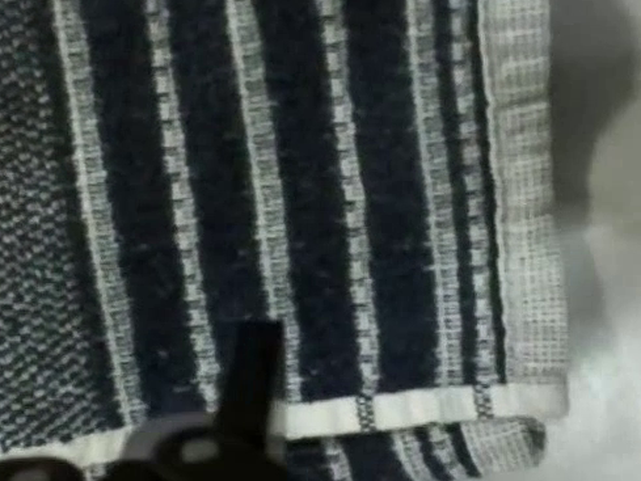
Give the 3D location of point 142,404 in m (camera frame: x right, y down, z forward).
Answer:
(-0.042, 0.039, 0.229)

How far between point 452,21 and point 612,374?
0.330 ft

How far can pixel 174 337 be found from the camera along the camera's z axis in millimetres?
227

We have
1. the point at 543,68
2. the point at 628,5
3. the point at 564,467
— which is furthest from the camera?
the point at 564,467

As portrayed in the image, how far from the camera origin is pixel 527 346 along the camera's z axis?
0.212 meters

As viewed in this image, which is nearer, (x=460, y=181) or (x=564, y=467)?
(x=460, y=181)

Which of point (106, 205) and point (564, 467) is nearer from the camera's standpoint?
point (106, 205)

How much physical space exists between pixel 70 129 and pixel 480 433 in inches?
4.57

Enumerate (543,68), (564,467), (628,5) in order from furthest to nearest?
1. (564,467)
2. (628,5)
3. (543,68)

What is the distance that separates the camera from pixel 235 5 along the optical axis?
21.1 centimetres

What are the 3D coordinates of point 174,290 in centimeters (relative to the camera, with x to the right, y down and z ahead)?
(-3.4, 1.2, 22.6)

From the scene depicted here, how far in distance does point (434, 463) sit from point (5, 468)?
13.0cm

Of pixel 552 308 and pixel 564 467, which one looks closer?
pixel 552 308

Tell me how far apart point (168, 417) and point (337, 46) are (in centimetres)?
9.4

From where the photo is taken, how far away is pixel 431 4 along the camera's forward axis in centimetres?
20.2

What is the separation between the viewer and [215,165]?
21.9cm

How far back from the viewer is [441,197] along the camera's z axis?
0.212m

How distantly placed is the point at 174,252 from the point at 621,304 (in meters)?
0.111

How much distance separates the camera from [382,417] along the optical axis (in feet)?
0.712

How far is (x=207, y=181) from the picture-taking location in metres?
0.220

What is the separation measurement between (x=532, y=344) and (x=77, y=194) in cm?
10.9

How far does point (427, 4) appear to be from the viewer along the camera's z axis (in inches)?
7.96

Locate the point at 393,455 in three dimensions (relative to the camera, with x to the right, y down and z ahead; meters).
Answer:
(0.017, 0.050, 0.222)
